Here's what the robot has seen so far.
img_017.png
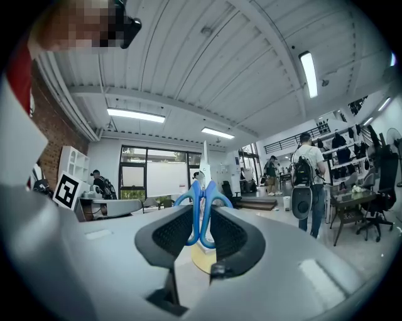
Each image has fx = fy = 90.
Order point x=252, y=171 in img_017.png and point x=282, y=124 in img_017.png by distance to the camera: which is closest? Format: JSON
{"result": "point x=282, y=124 in img_017.png"}
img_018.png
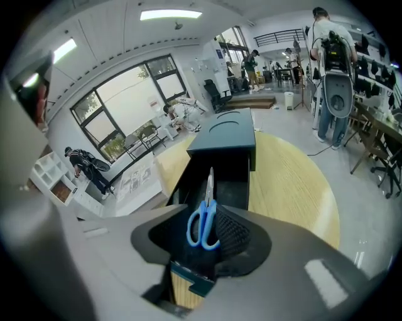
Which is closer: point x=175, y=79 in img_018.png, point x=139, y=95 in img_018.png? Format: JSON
{"result": "point x=139, y=95 in img_018.png"}
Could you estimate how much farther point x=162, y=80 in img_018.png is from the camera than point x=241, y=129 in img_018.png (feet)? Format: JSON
{"result_ft": 7}
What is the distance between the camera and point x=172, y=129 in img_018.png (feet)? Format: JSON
{"result_ft": 8}
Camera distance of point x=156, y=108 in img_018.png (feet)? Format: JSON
{"result_ft": 7}
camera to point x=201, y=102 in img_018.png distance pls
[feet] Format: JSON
{"result_ft": 9}
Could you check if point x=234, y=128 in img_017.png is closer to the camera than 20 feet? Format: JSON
{"result": true}
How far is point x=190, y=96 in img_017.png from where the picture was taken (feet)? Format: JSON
{"result_ft": 6}
